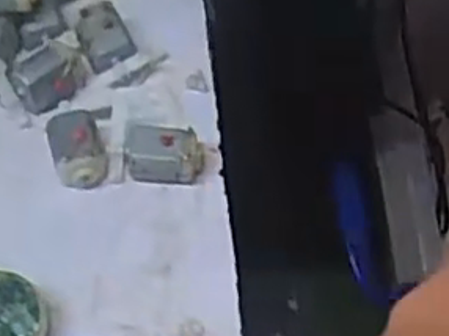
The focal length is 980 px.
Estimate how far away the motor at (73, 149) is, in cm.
37.3
